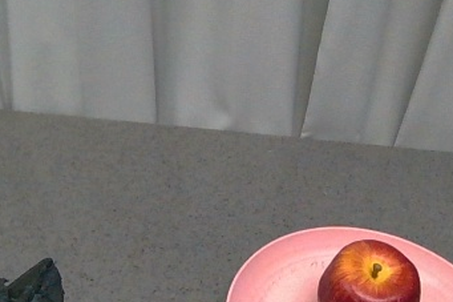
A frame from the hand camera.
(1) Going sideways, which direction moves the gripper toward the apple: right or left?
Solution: right
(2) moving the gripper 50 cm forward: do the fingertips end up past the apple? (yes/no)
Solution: Yes.
